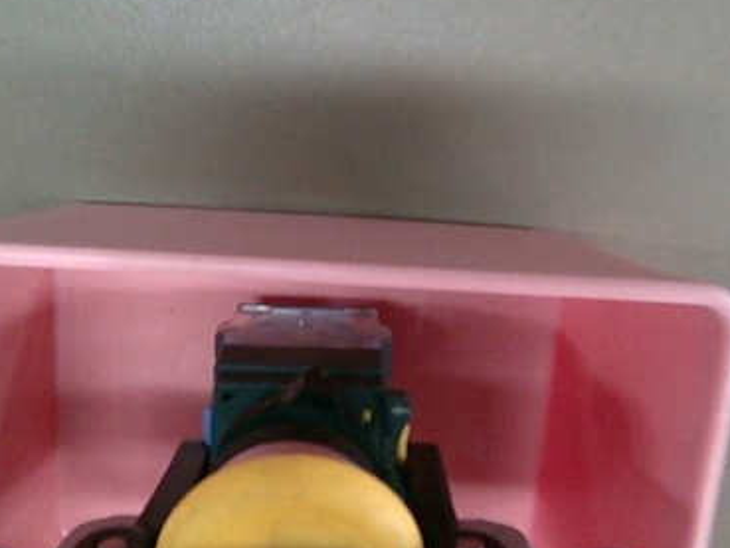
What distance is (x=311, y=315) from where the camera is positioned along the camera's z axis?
0.181m

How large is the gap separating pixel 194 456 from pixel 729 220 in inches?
5.82

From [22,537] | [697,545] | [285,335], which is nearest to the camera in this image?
[697,545]

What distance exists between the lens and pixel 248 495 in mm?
115

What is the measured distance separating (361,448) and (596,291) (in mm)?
50

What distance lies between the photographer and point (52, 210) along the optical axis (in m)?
0.182

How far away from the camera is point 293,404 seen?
0.466 ft

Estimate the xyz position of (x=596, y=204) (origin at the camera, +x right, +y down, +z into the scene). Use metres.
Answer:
(0.060, -0.018, 0.199)

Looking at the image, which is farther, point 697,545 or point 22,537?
point 22,537

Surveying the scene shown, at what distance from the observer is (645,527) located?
159mm

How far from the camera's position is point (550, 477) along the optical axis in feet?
0.688

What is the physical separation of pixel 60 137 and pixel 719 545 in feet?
0.705

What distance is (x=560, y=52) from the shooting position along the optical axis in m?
0.188

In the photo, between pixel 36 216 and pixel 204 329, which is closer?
pixel 36 216

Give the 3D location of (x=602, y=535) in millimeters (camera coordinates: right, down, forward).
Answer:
(54, 60, 180)

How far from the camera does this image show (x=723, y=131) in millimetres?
196

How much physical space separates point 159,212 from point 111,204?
16 mm

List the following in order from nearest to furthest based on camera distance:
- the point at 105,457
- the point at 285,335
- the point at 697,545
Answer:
the point at 697,545, the point at 285,335, the point at 105,457

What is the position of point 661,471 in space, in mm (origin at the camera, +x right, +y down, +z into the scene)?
(58, 39, 153)

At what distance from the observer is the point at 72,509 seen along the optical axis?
0.211 metres

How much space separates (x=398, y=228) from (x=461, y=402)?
5.6cm

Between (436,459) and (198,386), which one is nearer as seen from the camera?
(436,459)

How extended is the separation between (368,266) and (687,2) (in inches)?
4.61
